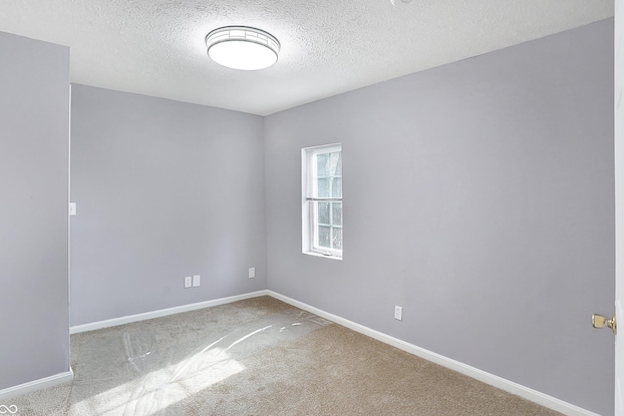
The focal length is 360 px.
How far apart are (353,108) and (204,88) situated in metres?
1.48

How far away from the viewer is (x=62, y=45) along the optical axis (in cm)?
250

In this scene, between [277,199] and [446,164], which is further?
[277,199]

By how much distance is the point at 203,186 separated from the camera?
13.7 feet

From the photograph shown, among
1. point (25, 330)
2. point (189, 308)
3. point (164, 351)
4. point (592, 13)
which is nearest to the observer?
point (592, 13)

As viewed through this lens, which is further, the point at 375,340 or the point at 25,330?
the point at 375,340

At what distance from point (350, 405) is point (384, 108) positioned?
7.86ft

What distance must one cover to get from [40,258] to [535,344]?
3344 millimetres

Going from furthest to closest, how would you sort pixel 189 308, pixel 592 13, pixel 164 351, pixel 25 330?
pixel 189 308 > pixel 164 351 > pixel 25 330 > pixel 592 13

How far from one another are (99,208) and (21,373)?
1.60 metres

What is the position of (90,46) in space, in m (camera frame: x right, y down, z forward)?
(-1.56, -1.14, 2.51)

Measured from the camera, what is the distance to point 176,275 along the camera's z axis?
3.99 m

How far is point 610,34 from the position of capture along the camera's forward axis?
79.5 inches

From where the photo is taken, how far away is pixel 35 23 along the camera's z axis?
2180mm

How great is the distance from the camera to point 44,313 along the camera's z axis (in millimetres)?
2437

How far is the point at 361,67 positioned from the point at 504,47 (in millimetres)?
1015

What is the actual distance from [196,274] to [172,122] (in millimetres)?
1734

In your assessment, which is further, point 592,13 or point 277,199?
point 277,199

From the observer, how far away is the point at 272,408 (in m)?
2.20

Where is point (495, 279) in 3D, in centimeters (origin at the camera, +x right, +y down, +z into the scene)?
(128, 50, 250)

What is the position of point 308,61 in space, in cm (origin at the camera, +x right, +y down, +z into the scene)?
(-3, -114, 279)

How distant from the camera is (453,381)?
2536 mm

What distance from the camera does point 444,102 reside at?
2.79 meters
